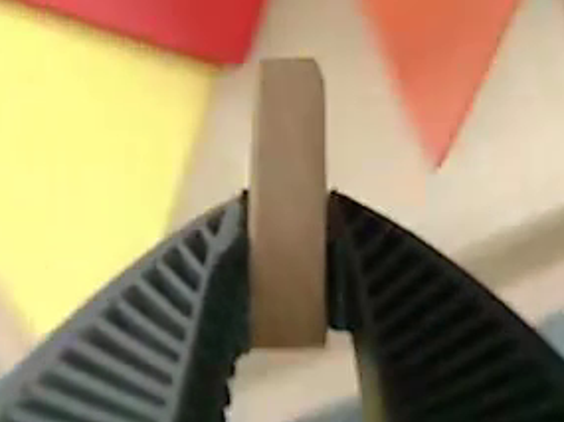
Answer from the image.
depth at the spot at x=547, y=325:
15 cm
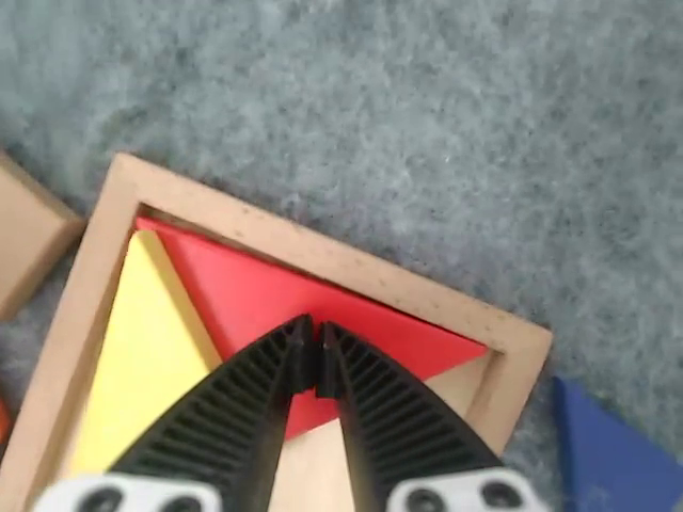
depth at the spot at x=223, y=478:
8 cm
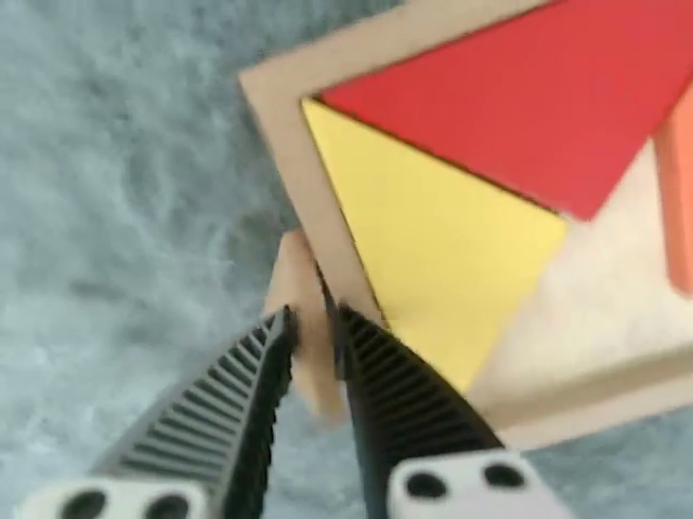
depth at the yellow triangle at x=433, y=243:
10 cm
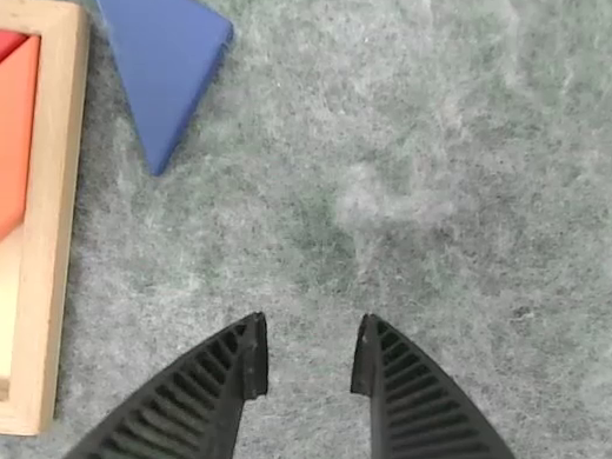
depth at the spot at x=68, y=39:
15 cm
